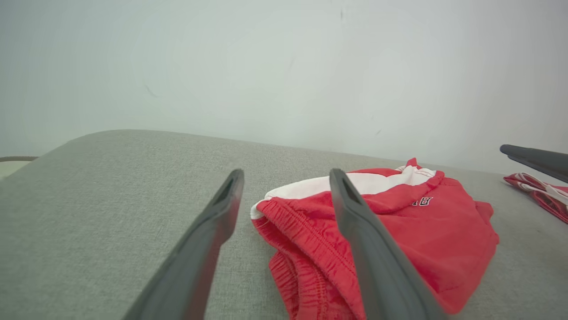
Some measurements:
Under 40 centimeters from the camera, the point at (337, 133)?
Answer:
no
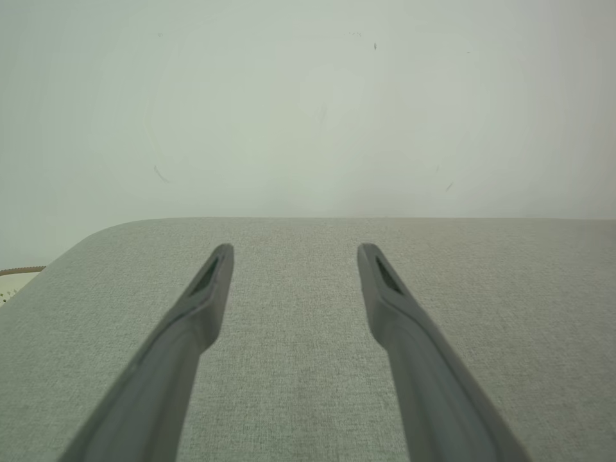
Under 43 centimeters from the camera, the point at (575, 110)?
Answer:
no
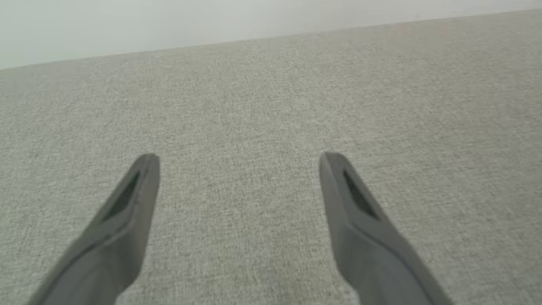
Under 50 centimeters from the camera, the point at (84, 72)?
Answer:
yes
